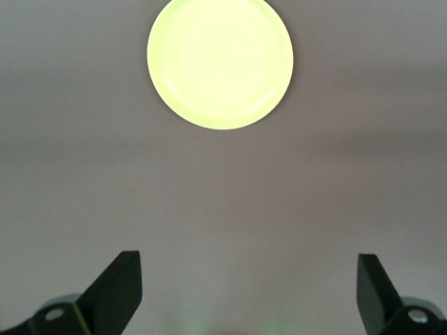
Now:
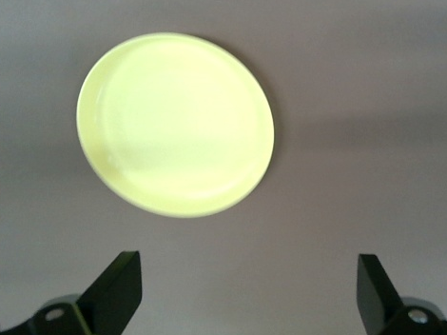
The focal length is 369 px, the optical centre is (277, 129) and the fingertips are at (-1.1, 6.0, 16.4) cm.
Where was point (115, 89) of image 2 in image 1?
[178, 23]
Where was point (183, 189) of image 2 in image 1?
[214, 107]
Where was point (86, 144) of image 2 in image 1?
[150, 61]
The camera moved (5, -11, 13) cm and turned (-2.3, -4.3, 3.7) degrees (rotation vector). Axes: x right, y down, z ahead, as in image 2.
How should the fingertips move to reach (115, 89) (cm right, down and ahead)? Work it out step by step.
Match in image 1: (178, 23)
Lens distortion: small
With the camera's turn undone = (178, 23) rotated by (2.3, 4.3, -3.7) degrees = (199, 15)
Disparity in x = 199 - 115 = 84 px
Pixels from centre = 199 - 277 = -78 px
Depth = (focal length × move right - pixels from centre × move ahead) / disparity = (369 × 5 - (-78) × 13) / 84 = (1845 - (-1014)) / 84 = 2859 / 84 = 34.0 cm
Right of the camera = (x - centre x) × depth / focal length = (115 - 277) × 34.0 / 369 = -14.9 cm
Down from the camera = (y - centre y) × depth / focal length = (89 - 129) × 34.0 / 369 = -3.7 cm
Offset = (right, down, depth) - fingertips = (-14.9, -3.7, 34.0) - (-1.1, 6.0, 16.4) = (-13.8, -9.7, 17.6) cm
Is that point where the fingertips would close? no
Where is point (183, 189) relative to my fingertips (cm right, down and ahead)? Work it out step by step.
Match in image 1: (214, 107)
Lens distortion: small
With the camera's turn undone = (214, 107) rotated by (2.3, 4.3, -3.7) degrees = (240, 96)
Disparity in y = 96 - 189 = -93 px
Pixels from centre = 96 - 129 = -33 px
Depth = (focal length × move down - pixels from centre × move ahead) / disparity = (369 × (-11) - (-33) × 13) / (-93) = (-4059 - (-429)) / (-93) = -3630 / (-93) = 39.0 cm
Right of the camera = (x - centre x) × depth / focal length = (183 - 277) × 39.0 / 369 = -9.9 cm
Down from the camera = (y - centre y) × depth / focal length = (189 - 129) × 39.0 / 369 = 6.3 cm
Offset = (right, down, depth) - fingertips = (-9.9, 6.3, 39.0) - (-1.1, 6.0, 16.4) = (-8.8, 0.3, 22.6) cm
Is that point where the fingertips would close? no
